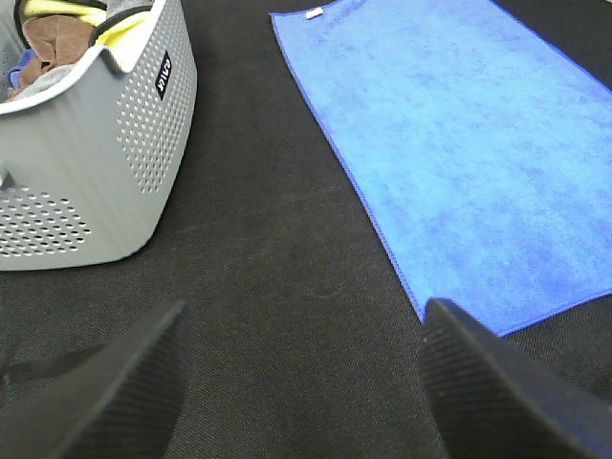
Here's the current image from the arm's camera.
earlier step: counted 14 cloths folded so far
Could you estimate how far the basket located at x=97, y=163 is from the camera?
Close to 35.8cm.
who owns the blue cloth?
i can't tell who owns it from a photo.
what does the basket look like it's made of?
it looks like it's made of plastic.
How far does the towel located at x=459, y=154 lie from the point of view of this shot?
Depth: 50.8cm.
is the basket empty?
no, there are cloths in it
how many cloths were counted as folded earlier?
14 cloths were counted as folded.
